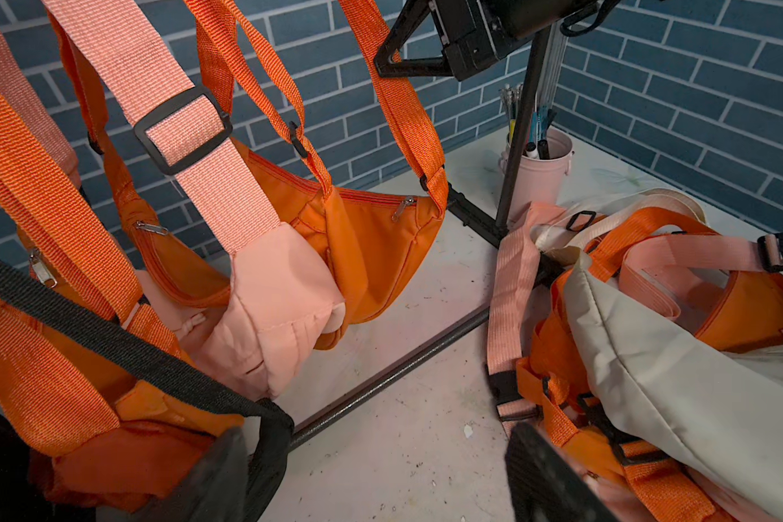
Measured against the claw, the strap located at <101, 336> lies left.
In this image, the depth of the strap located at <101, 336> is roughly 0.191 meters.
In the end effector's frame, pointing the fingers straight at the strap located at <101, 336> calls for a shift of 0.139 meters left and 0.050 meters down.
